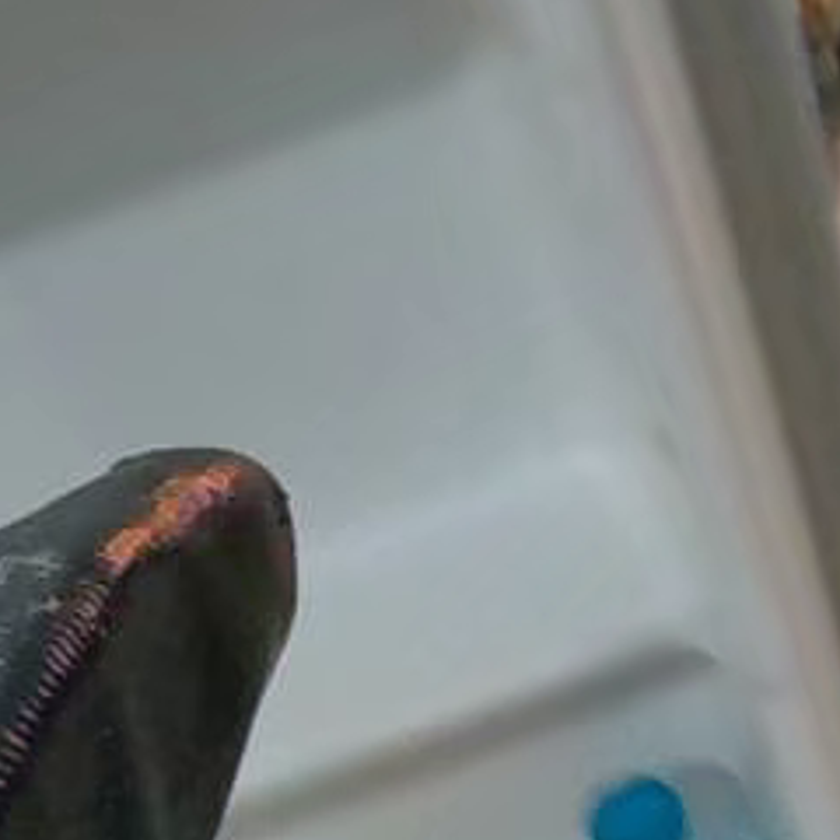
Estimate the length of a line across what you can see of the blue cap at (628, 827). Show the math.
Real size ≈ 2.8 cm
Endpoints: (589, 827), (684, 827)
Size in the image = 684 - 589 = 95 px
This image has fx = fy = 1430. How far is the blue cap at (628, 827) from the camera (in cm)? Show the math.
Depth = focal length · real size / size in the image = 1430 · 2.8 / 95 = 42.1 cm
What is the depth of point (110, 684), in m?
0.07
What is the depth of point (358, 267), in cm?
32.0
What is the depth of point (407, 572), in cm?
35.5
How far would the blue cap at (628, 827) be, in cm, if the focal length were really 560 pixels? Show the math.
Depth = focal length · real size / size in the image = 560 · 2.8 / 95 = 16.5 cm
